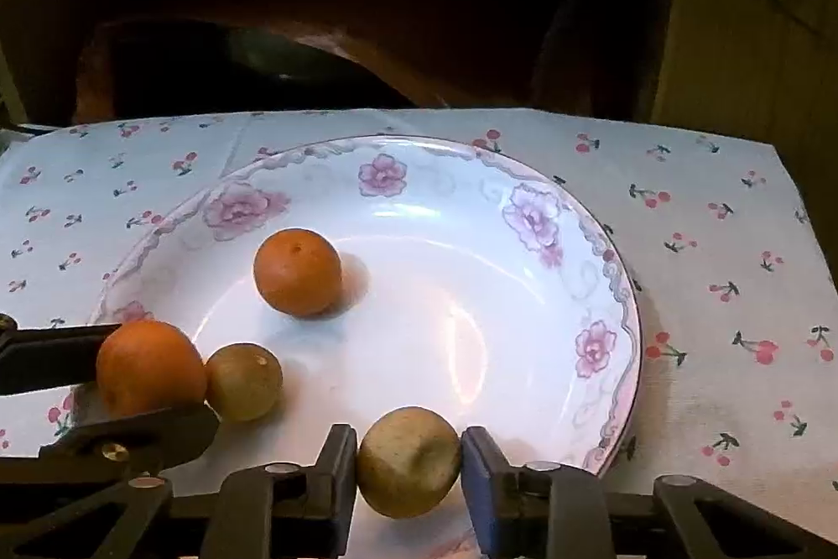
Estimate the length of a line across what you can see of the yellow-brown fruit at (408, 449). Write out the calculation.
Physical size ≈ 2.5 cm
Opposite edges: (408, 407), (408, 518)
Size in pixels = 518 − 407 = 111 px
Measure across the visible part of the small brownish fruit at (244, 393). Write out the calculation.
Physical size ≈ 2.5 cm
Opposite edges: (243, 342), (246, 424)
Size in pixels = √((246 − 243)² + (424 − 342)²) = 82 px
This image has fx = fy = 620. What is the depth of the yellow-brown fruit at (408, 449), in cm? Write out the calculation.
Depth = focal length × physical size ÷ size in pixels = 620 × 2.5 ÷ 111 = 14.0 cm
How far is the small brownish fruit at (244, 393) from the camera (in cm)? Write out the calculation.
Depth = focal length × physical size ÷ size in pixels = 620 × 2.5 ÷ 82 = 18.9 cm
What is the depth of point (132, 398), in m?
0.16
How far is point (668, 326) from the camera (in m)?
0.21
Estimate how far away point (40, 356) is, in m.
0.15
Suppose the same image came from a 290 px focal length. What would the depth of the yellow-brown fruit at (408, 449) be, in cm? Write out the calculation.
Depth = focal length × physical size ÷ size in pixels = 290 × 2.5 ÷ 111 = 6.5 cm
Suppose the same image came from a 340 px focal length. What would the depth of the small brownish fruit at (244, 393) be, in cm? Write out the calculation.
Depth = focal length × physical size ÷ size in pixels = 340 × 2.5 ÷ 82 = 10.4 cm
